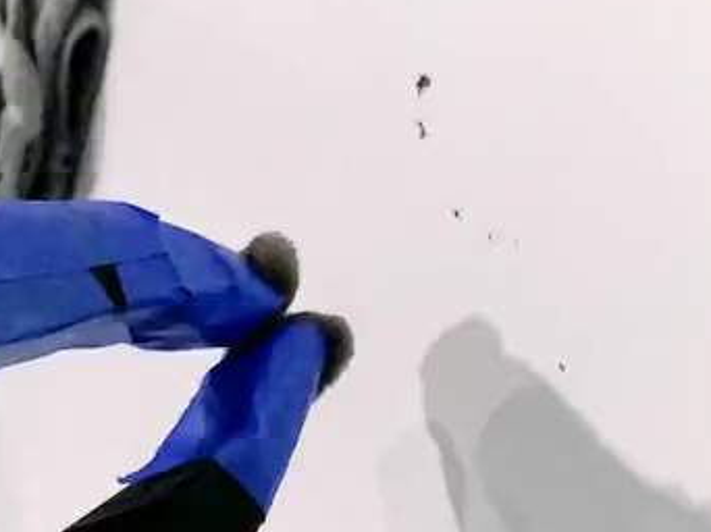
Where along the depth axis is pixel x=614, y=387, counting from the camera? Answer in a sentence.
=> The image puts pixel x=614, y=387 at a depth of 12.5 cm.
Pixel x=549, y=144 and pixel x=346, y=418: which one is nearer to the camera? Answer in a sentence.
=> Checking pixel x=549, y=144 against pixel x=346, y=418, the one with less depth is pixel x=549, y=144.
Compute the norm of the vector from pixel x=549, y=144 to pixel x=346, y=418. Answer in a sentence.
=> The real-world distance between pixel x=549, y=144 and pixel x=346, y=418 is approximately 6.8 cm.
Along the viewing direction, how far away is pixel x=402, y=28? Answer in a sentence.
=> The z-distance from the camera to pixel x=402, y=28 is 17.7 cm.
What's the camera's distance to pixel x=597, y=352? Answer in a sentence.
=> Pixel x=597, y=352 sits 12.8 cm from the camera.
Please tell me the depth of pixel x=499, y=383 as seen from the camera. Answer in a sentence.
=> The camera sees pixel x=499, y=383 at a depth of 14.3 cm.
